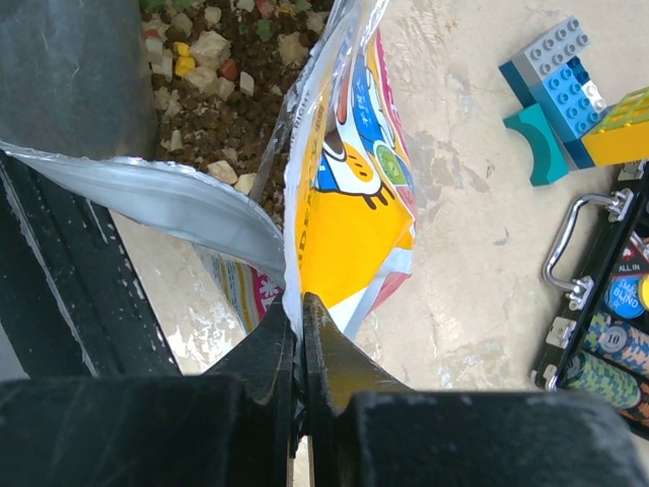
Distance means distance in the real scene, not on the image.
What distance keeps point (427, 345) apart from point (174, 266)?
251 mm

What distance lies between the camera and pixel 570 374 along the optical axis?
0.430 meters

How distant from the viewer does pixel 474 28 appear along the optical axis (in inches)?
17.15

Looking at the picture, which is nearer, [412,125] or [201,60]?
[201,60]

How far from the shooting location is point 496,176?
0.446 meters

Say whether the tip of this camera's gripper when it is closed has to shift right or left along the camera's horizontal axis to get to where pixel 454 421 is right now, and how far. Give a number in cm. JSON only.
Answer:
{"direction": "right", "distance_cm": 1.8}

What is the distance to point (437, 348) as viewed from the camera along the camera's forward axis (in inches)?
17.22

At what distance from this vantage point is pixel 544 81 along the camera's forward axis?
41.1 cm

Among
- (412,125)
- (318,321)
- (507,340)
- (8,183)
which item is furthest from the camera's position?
(507,340)

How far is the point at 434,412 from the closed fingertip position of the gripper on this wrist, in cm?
11.8

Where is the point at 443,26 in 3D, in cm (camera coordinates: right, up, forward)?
(11.4, 20.7, 42.8)

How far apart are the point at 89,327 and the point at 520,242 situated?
41.4cm

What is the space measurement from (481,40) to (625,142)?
16.2 cm

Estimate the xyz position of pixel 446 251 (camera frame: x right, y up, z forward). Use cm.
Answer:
(11.9, -0.8, 43.6)

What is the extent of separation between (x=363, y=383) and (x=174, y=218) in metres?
0.081

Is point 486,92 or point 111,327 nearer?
point 111,327

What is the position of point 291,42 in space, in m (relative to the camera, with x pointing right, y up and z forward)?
(-0.028, 0.168, 0.368)

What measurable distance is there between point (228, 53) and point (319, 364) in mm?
333

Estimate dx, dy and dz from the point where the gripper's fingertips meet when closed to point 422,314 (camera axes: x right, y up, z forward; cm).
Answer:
(10.3, -4.1, 28.5)

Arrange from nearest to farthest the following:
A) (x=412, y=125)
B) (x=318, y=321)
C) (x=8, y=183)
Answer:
(x=318, y=321)
(x=8, y=183)
(x=412, y=125)

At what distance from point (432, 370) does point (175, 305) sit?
0.254m

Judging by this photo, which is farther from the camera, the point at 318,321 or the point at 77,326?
the point at 77,326

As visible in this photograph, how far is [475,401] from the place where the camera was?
0.033 metres

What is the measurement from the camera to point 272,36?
36.5 cm

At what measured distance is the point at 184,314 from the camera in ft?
1.255

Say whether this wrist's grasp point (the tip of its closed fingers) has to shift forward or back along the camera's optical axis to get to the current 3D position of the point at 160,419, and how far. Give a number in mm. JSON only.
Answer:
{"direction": "back", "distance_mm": 116}

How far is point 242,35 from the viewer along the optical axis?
359 millimetres
